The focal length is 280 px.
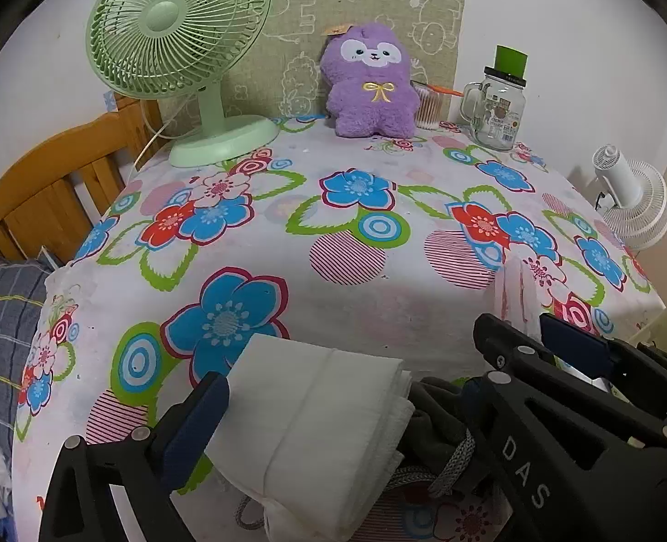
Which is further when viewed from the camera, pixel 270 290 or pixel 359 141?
pixel 359 141

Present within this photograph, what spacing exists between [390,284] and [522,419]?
0.14 m

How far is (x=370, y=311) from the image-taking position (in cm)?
16.8

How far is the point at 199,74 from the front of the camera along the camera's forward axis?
230mm

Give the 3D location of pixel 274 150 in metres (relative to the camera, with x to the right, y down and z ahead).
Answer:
(-0.078, -0.159, 0.341)

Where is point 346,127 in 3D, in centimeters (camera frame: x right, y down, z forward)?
(1.7, -20.1, 35.8)

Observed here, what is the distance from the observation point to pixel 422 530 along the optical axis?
81 mm

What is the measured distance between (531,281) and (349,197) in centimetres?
17.1

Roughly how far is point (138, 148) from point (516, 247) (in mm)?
601

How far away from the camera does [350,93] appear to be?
0.33 metres

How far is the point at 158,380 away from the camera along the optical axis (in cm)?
13.3

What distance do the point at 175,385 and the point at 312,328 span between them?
3.50 inches

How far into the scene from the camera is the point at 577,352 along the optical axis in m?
0.09

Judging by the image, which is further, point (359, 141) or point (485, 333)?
point (359, 141)

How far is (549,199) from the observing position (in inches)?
11.15

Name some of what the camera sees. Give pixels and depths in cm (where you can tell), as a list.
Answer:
- folded white cloth (314,421): 8.8 cm
- gray cord (452,462)

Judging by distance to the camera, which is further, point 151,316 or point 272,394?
point 151,316

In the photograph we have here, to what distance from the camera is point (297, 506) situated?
0.226 ft
